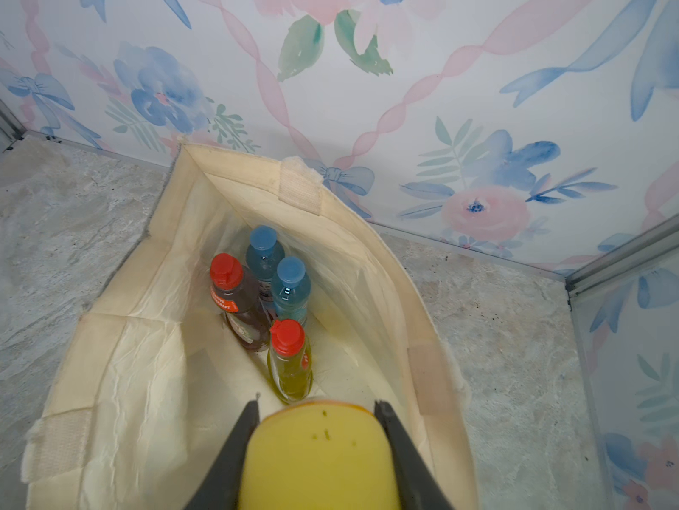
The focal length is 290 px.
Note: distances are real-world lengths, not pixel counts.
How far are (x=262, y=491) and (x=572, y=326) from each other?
632 millimetres

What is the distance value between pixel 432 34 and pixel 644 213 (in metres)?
0.42

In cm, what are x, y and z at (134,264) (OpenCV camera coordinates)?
(-15.2, 0.7, 20.3)

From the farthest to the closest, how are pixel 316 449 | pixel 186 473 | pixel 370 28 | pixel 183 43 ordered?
pixel 183 43
pixel 370 28
pixel 186 473
pixel 316 449

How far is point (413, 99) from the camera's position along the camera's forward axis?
0.39 meters

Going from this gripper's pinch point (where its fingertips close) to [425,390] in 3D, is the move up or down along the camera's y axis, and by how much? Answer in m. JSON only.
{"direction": "down", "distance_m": 0.031}

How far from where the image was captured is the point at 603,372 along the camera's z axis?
517 mm

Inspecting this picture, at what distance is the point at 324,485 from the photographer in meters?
0.06

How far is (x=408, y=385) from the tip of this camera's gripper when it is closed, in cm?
12.4

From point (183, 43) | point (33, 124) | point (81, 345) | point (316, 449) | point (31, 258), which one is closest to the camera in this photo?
point (316, 449)

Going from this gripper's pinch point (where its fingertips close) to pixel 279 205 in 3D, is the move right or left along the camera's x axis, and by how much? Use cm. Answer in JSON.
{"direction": "left", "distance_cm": 5.0}

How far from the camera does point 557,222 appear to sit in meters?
0.51

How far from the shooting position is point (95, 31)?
1.290ft

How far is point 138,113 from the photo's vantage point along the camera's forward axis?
495mm

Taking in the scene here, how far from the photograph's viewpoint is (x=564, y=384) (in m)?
0.47

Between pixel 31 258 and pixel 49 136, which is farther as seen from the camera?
pixel 49 136

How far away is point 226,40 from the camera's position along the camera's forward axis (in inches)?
14.80

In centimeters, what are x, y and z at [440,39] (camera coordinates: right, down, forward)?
(11.6, -23.1, 33.4)

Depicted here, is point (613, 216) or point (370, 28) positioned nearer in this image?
point (370, 28)

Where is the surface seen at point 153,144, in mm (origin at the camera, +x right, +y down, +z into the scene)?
(-366, -203, 543)

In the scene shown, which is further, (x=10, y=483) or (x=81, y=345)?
(x=10, y=483)

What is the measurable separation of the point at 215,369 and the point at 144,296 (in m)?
0.22

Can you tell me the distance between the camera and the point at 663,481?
15.93 inches

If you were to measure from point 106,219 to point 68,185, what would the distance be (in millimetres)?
114

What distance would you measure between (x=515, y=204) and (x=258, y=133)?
1.476 feet

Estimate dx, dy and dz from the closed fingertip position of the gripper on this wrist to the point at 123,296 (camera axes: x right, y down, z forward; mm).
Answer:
(-157, -22, 109)

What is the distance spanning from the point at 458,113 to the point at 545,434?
17.69 inches
